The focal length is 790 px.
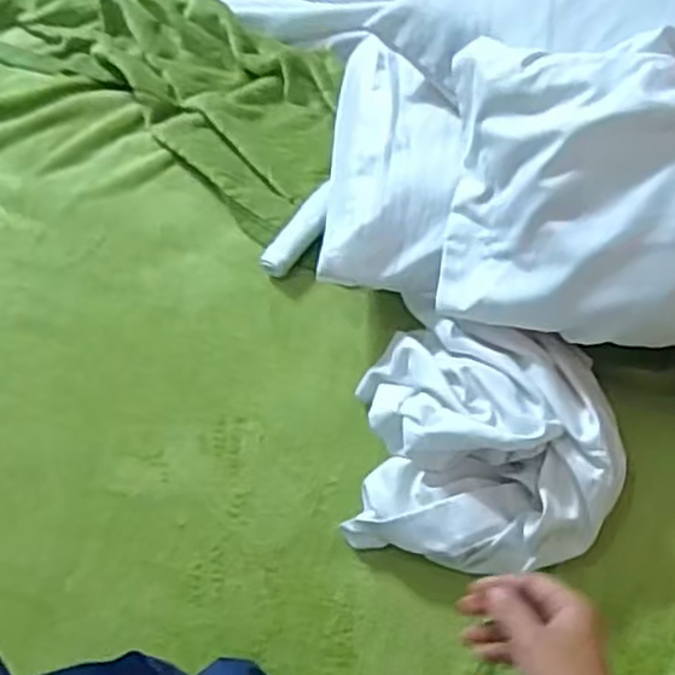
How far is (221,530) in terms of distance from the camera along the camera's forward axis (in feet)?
2.723

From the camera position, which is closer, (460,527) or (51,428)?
(460,527)

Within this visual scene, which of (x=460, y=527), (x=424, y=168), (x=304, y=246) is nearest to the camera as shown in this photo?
(x=460, y=527)

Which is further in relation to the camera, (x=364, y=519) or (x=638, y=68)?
(x=364, y=519)

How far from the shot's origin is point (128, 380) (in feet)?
3.066

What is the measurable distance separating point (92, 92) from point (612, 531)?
35.65 inches

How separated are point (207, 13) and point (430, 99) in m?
0.423

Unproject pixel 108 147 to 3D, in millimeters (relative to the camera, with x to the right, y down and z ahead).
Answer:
(-284, -236, 1135)

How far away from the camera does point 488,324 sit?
0.772 meters

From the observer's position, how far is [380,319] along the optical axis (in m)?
0.920

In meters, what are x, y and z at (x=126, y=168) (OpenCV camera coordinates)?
(-0.258, -0.207, 1.114)

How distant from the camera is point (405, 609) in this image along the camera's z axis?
2.459ft

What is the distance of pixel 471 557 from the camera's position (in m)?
0.727

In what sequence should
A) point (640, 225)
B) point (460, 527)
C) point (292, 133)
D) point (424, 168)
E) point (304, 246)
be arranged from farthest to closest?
point (292, 133), point (304, 246), point (424, 168), point (460, 527), point (640, 225)

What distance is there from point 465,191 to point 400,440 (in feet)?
0.839

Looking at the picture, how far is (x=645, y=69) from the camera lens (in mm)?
656

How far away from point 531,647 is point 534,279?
362 millimetres

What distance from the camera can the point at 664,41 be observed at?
67.1 cm

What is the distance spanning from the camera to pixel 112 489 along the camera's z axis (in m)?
0.873

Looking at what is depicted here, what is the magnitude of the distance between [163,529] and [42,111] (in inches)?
25.32

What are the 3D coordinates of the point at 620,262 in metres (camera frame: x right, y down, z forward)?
(0.243, -0.065, 0.665)

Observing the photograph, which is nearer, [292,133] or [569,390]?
[569,390]

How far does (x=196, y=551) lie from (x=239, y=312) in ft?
0.927
